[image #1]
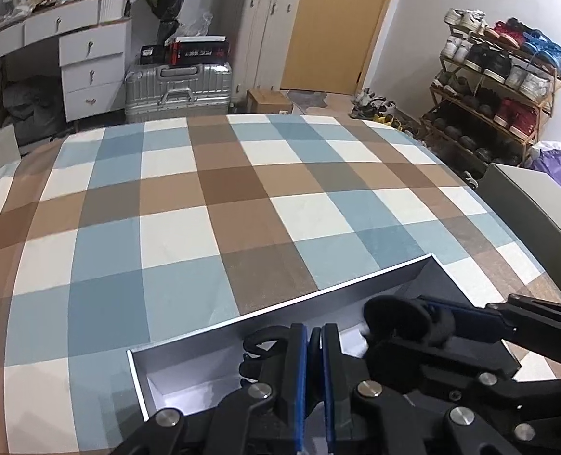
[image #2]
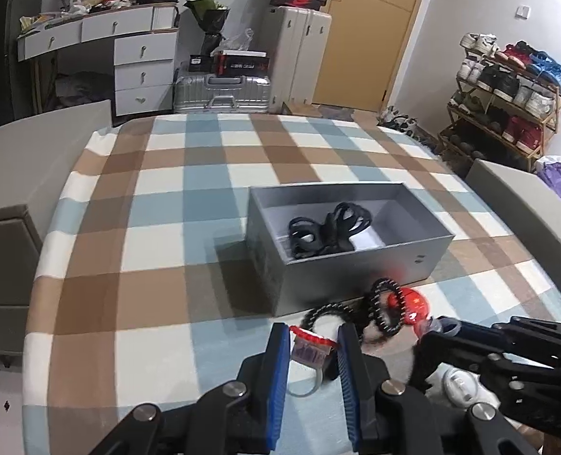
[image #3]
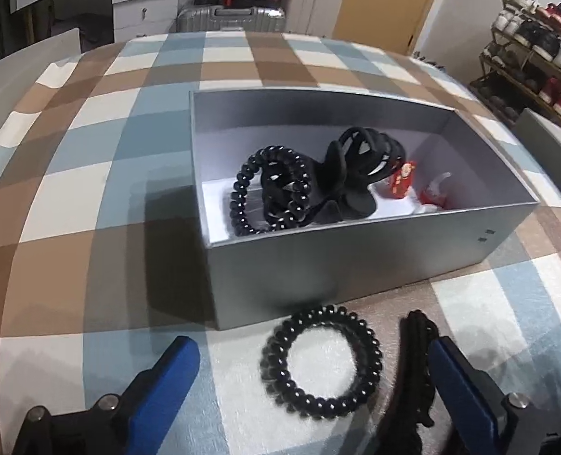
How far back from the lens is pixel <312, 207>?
14.6 centimeters.
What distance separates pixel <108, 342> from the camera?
11.3 centimeters.
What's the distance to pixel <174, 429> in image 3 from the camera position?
9.5 centimeters.
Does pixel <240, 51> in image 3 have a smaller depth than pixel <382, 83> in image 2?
Yes.
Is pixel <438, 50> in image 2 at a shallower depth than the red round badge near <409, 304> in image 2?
No.
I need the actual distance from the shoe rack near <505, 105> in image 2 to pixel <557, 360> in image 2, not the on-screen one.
172.5 centimeters.
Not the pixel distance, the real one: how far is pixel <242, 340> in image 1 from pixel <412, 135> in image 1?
180.7 centimeters.
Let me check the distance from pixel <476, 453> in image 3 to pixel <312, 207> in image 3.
12.6 centimeters.
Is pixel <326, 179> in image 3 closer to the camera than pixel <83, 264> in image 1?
Yes.
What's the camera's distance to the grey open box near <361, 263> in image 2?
22.7 centimeters.
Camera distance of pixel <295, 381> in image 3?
11.5 centimeters.
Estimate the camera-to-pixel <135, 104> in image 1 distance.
108.7 centimeters.
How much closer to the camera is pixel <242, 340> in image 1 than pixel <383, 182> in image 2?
17.6 centimeters.
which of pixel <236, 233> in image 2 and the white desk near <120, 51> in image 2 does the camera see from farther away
The white desk near <120, 51> in image 2.
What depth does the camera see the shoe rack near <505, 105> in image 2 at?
120.7 centimeters.
